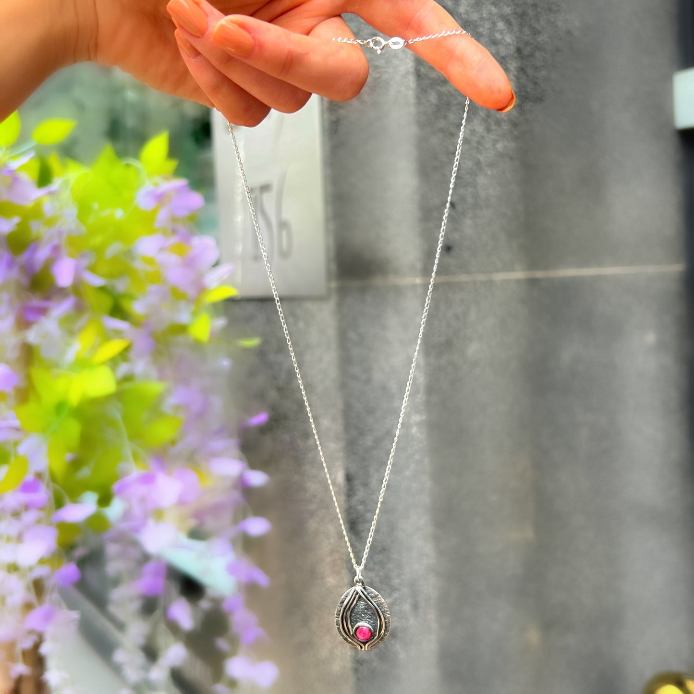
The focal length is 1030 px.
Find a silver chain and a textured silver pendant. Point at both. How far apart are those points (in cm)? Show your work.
Silver chain: at (419, 337), depth ≈ 41.1 cm
Textured silver pendant: at (363, 617), depth ≈ 38.0 cm
Offset across the image ≈ 10.6 cm
Depth offset = 41.1 − 38.0 = 3.1 cm
Total distance = √(offset across the image² + depth offset²) = √(10.6² + 3.1²) = 11.0 cm
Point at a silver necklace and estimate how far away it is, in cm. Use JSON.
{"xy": [360, 600], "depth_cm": 38.1}
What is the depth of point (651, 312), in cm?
48.4
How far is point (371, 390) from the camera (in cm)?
46.9
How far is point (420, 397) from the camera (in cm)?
46.3
